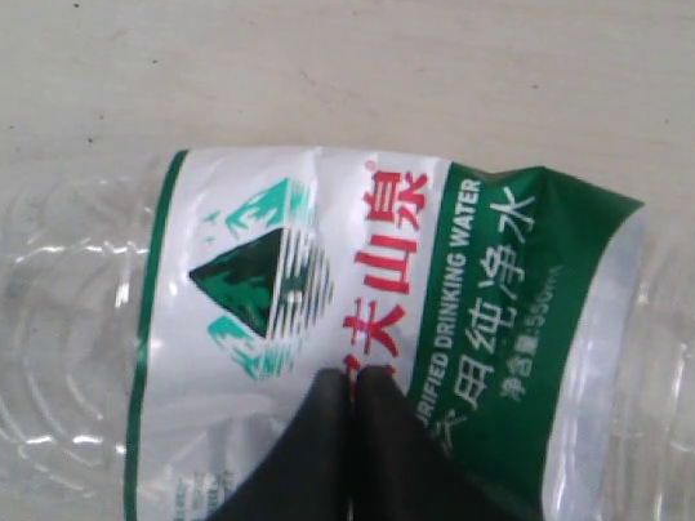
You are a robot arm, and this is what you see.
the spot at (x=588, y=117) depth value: 12.9 centimeters
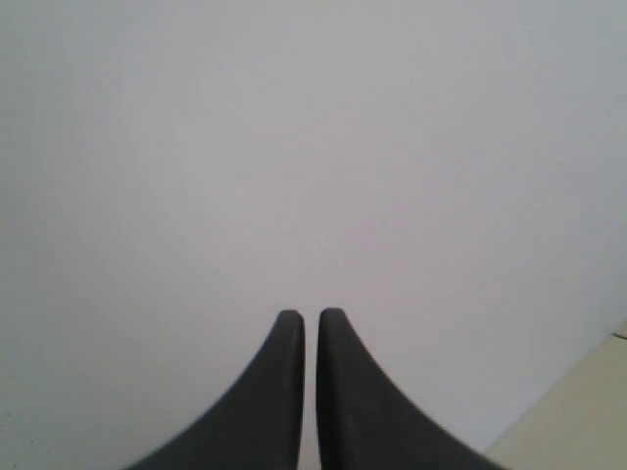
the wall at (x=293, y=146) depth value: 56.0 centimeters
